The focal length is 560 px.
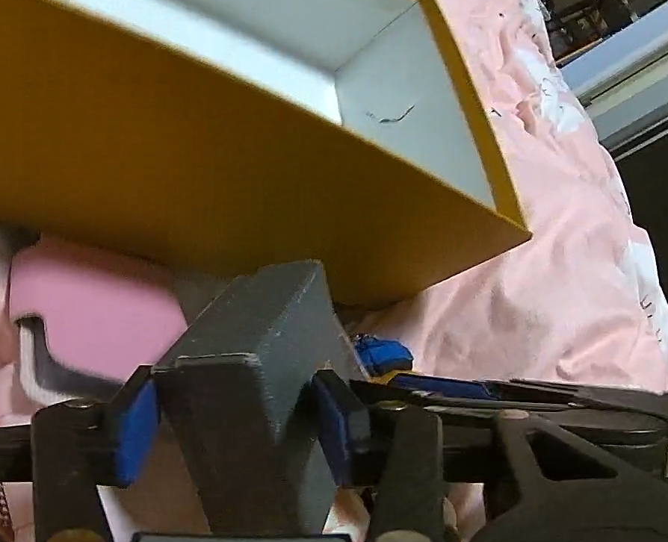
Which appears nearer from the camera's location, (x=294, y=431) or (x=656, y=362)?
(x=294, y=431)

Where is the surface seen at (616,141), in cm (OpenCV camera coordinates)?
(114.1, -49.2, 198.8)

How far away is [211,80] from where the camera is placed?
15.4cm

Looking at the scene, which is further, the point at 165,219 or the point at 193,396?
the point at 165,219

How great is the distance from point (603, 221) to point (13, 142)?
0.46 meters

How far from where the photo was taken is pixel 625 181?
6.391 ft

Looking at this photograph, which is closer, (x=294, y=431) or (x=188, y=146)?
(x=294, y=431)

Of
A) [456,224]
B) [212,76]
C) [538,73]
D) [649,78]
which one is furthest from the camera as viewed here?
[649,78]

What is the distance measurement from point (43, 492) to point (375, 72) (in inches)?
15.75

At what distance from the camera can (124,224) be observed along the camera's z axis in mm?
214

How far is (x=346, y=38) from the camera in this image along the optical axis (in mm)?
412

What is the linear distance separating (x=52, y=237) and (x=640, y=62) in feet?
11.41

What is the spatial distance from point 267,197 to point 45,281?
0.302ft

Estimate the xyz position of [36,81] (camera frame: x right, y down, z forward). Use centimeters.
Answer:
(-8.4, -5.5, 13.7)

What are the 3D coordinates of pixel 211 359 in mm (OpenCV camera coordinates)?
(-28, 20, 125)

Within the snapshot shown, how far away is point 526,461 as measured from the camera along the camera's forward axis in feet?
0.26

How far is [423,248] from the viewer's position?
284 mm

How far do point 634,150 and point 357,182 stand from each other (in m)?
2.13

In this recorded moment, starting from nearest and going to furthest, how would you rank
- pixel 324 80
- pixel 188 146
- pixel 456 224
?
pixel 188 146 → pixel 456 224 → pixel 324 80

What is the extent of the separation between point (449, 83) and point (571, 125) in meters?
0.64

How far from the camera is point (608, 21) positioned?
385.9cm

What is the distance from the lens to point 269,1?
365 millimetres

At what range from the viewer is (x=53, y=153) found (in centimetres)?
16.6
